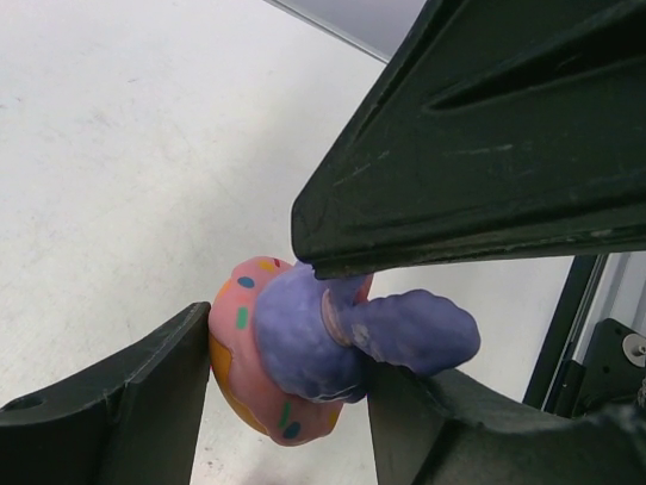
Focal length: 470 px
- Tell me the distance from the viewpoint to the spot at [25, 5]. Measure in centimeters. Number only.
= 48.7
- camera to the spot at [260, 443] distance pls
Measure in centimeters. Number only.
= 33.4
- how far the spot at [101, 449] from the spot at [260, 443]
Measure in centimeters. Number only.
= 29.1
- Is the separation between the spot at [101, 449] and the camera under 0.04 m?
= No.
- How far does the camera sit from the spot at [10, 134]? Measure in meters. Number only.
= 0.415
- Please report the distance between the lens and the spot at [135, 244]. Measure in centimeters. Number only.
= 38.6
